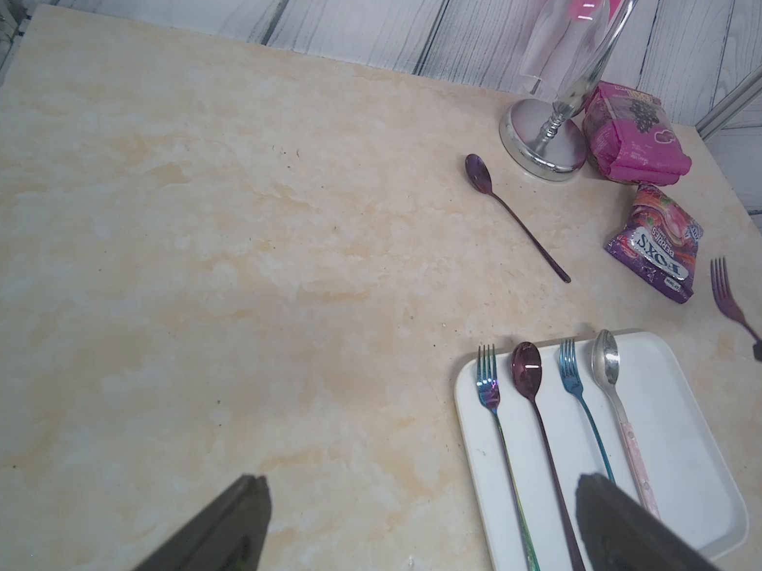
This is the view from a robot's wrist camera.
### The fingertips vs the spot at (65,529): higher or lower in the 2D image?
higher

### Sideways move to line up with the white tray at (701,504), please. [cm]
right 30.4 cm

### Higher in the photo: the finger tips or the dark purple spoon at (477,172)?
the dark purple spoon at (477,172)

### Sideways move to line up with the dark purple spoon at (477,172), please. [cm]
right 9.1 cm

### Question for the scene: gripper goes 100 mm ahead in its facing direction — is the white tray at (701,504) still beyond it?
yes

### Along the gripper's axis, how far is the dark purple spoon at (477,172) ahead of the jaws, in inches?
about 15.0 in

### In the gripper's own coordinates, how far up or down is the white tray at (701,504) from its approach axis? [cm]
down 24.9 cm

